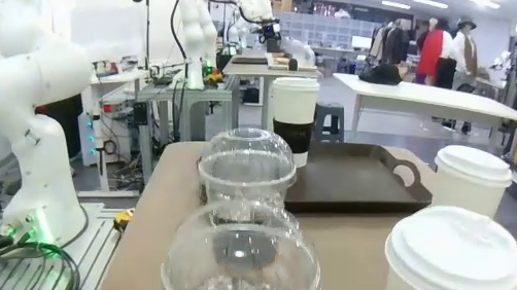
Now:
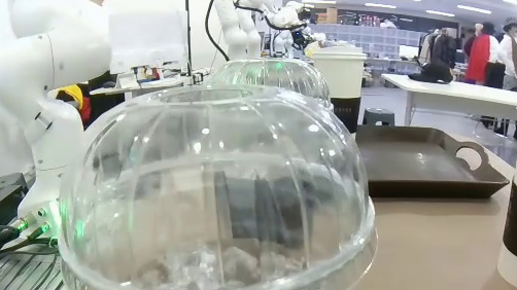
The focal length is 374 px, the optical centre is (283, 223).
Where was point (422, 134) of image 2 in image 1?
[366, 149]
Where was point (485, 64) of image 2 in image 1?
[437, 59]
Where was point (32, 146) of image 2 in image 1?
[19, 157]
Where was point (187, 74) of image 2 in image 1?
[144, 68]
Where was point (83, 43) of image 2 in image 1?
[67, 64]
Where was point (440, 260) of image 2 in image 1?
[372, 269]
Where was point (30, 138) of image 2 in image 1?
[18, 151]
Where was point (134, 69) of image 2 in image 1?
[94, 64]
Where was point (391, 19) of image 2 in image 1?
[346, 8]
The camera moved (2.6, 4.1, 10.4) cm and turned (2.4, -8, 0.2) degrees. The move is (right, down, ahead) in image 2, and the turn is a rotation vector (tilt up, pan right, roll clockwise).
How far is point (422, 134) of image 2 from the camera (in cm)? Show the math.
Match in image 1: (366, 149)
Lens distortion: too large to triangulate
Estimated depth ~ 68.2 cm
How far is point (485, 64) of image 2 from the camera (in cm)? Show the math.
Match in image 1: (437, 59)
Lens distortion: too large to triangulate
Estimated depth ~ 442.8 cm
